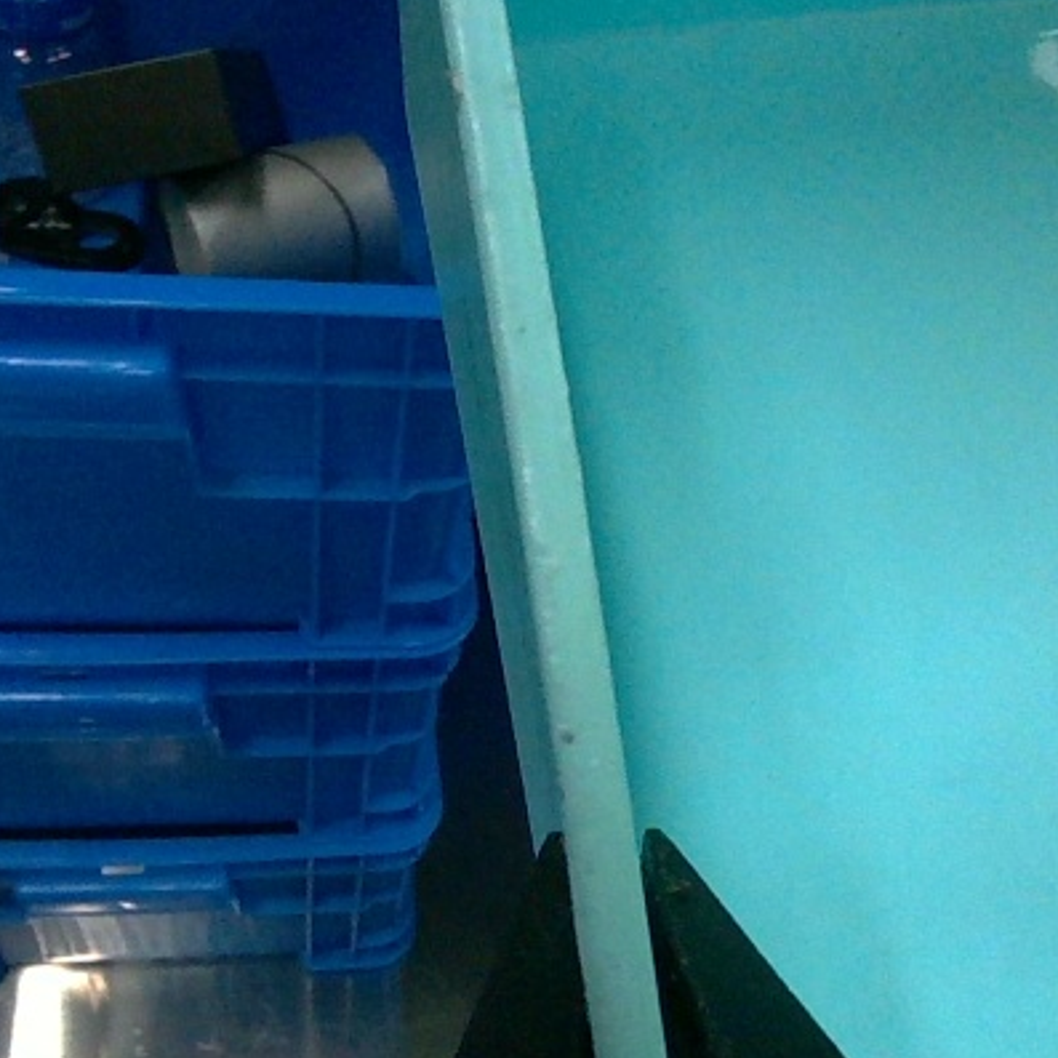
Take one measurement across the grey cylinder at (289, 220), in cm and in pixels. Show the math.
Real size ~ 10.6 cm
Endpoints: (172, 240), (396, 203)
Size in pixels = sqrt((396 - 172)**2 + (240 - 203)**2) = 227 px
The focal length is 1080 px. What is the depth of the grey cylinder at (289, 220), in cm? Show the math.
Distance from the camera = focal length * real size / size in pixels = 1080 * 10.6 / 227 = 50.4 cm
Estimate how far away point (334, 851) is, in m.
0.508
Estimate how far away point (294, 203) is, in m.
0.497
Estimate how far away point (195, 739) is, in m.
0.436
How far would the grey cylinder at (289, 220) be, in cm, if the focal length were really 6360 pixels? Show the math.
Distance from the camera = focal length * real size / size in pixels = 6360 * 10.6 / 227 = 297.0 cm
